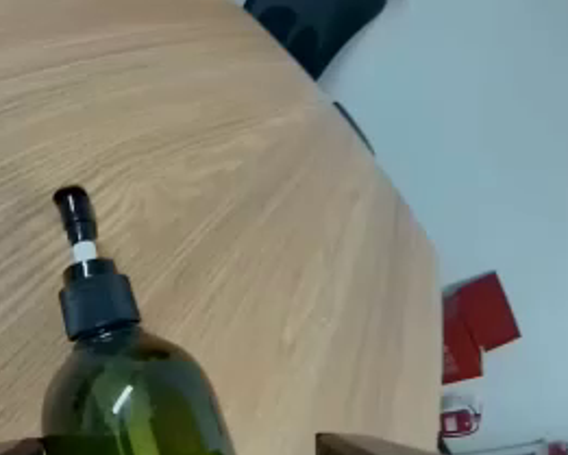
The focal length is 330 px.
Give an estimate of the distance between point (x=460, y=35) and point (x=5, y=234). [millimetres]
approximately 1179 mm
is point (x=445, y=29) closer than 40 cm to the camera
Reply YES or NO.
NO
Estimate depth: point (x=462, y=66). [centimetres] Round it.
approximately 95 cm
